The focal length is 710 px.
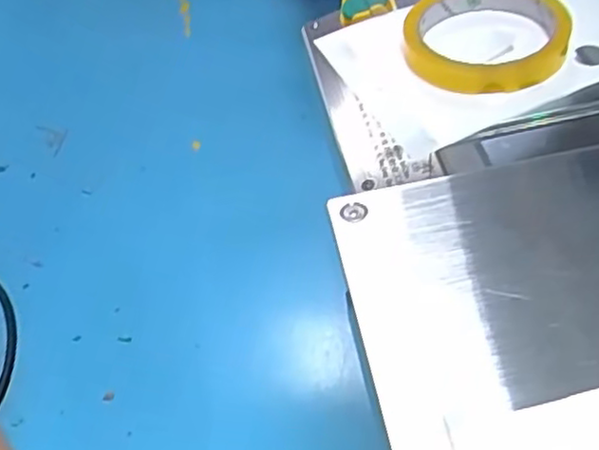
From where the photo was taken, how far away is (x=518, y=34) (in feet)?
1.40

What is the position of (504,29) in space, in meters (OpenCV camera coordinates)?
(0.126, -0.120, 0.435)

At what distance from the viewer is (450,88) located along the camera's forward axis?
1.317ft

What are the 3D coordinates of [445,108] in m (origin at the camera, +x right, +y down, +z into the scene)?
(0.087, -0.069, 0.421)

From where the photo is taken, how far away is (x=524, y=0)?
1.444 feet

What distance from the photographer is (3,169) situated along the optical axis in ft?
6.82

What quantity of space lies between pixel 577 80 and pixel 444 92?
0.07m

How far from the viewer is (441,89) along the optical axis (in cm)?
40.6

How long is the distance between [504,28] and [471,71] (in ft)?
0.21

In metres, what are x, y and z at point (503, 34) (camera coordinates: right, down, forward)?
(0.124, -0.116, 0.431)

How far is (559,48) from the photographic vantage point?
1.274 ft

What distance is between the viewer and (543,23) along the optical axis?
414 millimetres

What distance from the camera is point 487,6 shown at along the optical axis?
45.3cm

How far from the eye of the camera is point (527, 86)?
0.39m
